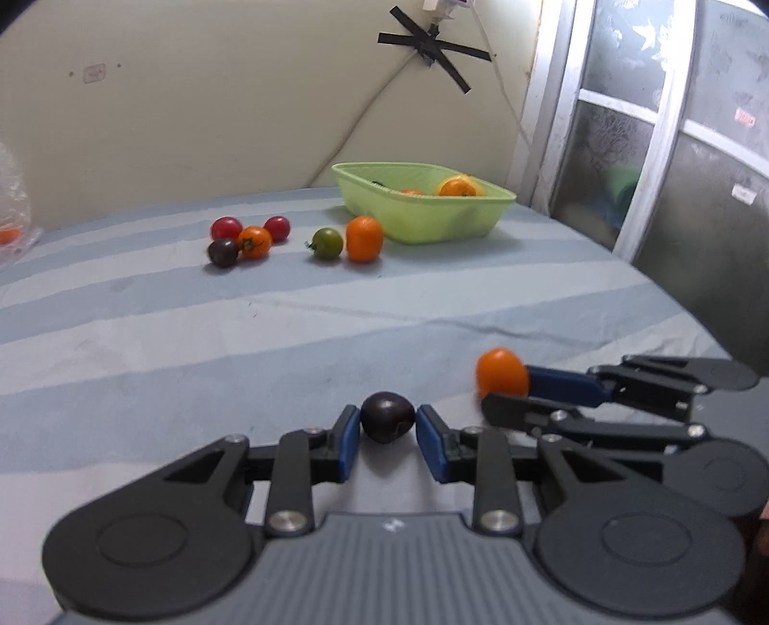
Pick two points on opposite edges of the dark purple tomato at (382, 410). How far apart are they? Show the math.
Physical span ≈ 2.2 cm
Opposite edges: (372, 394), (400, 437)
Apparent span = √((400 − 372)² + (437 − 394)²) = 51 px
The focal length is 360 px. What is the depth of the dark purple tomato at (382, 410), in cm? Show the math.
Depth = focal length × physical span / apparent span = 360 × 2.2 / 51 = 15.5 cm
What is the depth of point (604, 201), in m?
0.550
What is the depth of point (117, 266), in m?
0.247
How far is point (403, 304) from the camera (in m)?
0.252
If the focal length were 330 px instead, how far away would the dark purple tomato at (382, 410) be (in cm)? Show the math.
Depth = focal length × physical span / apparent span = 330 × 2.2 / 51 = 14.2 cm
